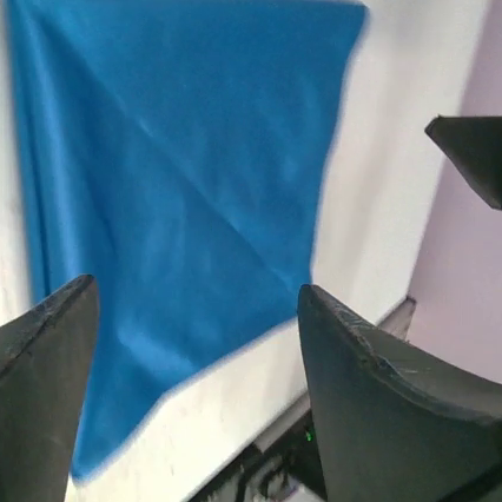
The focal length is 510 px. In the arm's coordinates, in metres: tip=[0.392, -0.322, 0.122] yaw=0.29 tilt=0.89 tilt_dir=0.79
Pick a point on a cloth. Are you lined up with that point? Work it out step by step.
Cloth: pixel (177, 88)
Going straight down, the gripper lands at: (22, 199)
Offset right in the picture ≈ 0.086 m
Offset up in the picture ≈ 0.031 m
Picture right, in the arm's axes = (cos(yaw), sin(yaw)) = (cos(0.29), sin(0.29)) = (0.958, 0.286)
Picture up, in the arm's axes = (-sin(yaw), cos(yaw)) = (-0.286, 0.958)
Move = offset right × picture right + offset up × picture up = 0.086 × (0.958, 0.286) + 0.031 × (-0.286, 0.958) = (0.074, 0.054) m
Goal = tip + move = (0.392, -0.322) + (0.074, 0.054) = (0.466, -0.268) m
Length of the move = √(0.074² + 0.054²) = 0.092 m
Lined up (within 0.02 m)? 0.092 ≥ 0.02, so no
